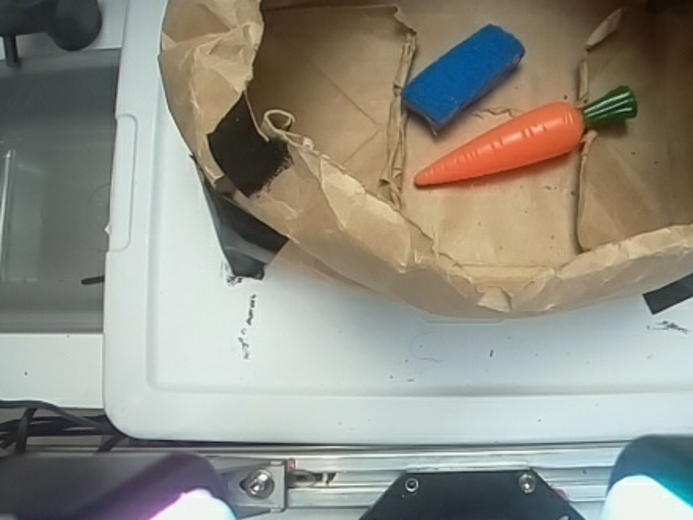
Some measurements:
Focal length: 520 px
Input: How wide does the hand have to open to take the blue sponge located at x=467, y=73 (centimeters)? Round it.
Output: 3 centimeters
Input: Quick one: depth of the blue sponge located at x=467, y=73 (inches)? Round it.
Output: 11 inches
